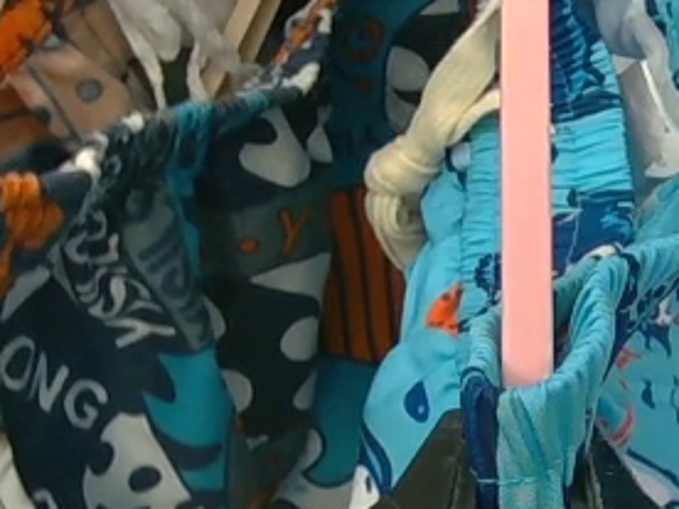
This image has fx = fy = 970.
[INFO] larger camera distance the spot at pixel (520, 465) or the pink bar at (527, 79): pink bar at (527, 79)
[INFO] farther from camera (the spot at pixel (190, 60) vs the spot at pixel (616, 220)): spot at pixel (190, 60)
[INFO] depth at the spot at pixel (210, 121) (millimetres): 258
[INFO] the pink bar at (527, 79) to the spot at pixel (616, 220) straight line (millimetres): 27
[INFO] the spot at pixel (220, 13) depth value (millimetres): 290
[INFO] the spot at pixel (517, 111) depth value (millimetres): 131
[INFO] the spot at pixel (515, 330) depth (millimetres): 121
